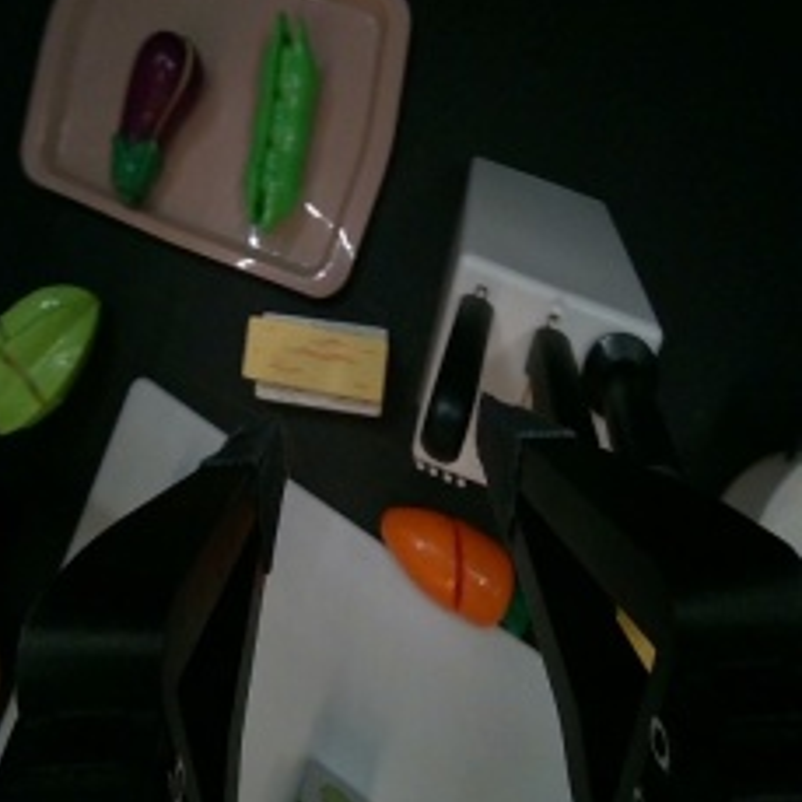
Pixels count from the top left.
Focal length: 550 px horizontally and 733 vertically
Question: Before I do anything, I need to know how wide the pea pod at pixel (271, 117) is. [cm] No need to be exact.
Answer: approximately 3 cm

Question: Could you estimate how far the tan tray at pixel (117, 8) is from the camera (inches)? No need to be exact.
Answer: approximately 14 in

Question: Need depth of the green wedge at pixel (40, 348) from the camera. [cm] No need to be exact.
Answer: approximately 31 cm

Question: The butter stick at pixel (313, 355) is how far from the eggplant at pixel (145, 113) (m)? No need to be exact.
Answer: approximately 0.14 m

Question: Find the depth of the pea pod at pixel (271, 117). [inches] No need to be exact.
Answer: approximately 12 in

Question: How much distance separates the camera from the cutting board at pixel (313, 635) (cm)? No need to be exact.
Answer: approximately 32 cm

